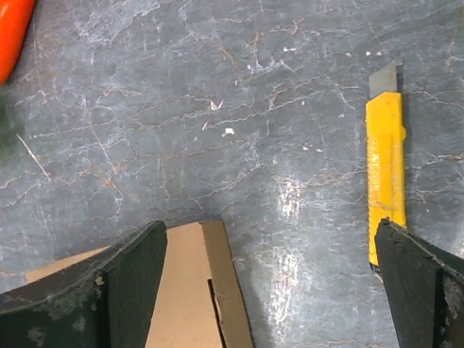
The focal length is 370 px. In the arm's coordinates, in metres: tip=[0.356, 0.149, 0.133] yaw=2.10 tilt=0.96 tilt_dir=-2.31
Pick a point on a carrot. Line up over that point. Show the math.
Carrot: at (8, 14)
Spot straight below the gripper: (337, 212)
Gap right in the image ≈ -0.309 m
Gap up in the image ≈ 0.187 m
Image right, in the arm's axes = (cos(yaw), sin(yaw)) = (cos(2.10), sin(2.10)) = (-0.505, 0.863)
Image up, in the arm's axes = (-sin(yaw), cos(yaw)) = (-0.863, -0.505)
Move = gap right × image right + gap up × image up = -0.309 × (-0.505, 0.863) + 0.187 × (-0.863, -0.505) = (-0.005, -0.361) m
Target = tip + move = (0.356, 0.149) + (-0.005, -0.361) = (0.351, -0.212) m
Length of the move = √((-0.005)² + (-0.361)²) = 0.361 m
Already lined up (within 0.02 m)? 0.361 ≥ 0.02, so no
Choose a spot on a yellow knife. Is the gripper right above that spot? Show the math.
Yellow knife: at (387, 165)
Spot straight below the gripper: (337, 212)
Gap right in the image ≈ 0.037 m
Gap up in the image ≈ 0.031 m
Image right, in the arm's axes = (cos(yaw), sin(yaw)) = (cos(2.10), sin(2.10)) = (-0.505, 0.863)
Image up, in the arm's axes = (-sin(yaw), cos(yaw)) = (-0.863, -0.505)
Move = gap right × image right + gap up × image up = 0.037 × (-0.505, 0.863) + 0.031 × (-0.863, -0.505) = (-0.045, 0.016) m
Target = tip + move = (0.356, 0.149) + (-0.045, 0.016) = (0.311, 0.165) m
Length of the move = √((-0.045)² + 0.016²) = 0.048 m
Lined up (within 0.02 m)? 0.048 ≥ 0.02, so no
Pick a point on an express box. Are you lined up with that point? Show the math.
Express box: at (188, 326)
Spot straight below the gripper: (337, 212)
Gap right in the image ≈ -0.104 m
Gap up in the image ≈ -0.083 m
Image right, in the arm's axes = (cos(yaw), sin(yaw)) = (cos(2.10), sin(2.10)) = (-0.505, 0.863)
Image up, in the arm's axes = (-sin(yaw), cos(yaw)) = (-0.863, -0.505)
Move = gap right × image right + gap up × image up = -0.104 × (-0.505, 0.863) + (-0.083) × (-0.863, -0.505) = (0.124, -0.048) m
Target = tip + move = (0.356, 0.149) + (0.124, -0.048) = (0.480, 0.101) m
Length of the move = √(0.124² + (-0.048)²) = 0.133 m
Lined up (within 0.02 m)? 0.133 ≥ 0.02, so no
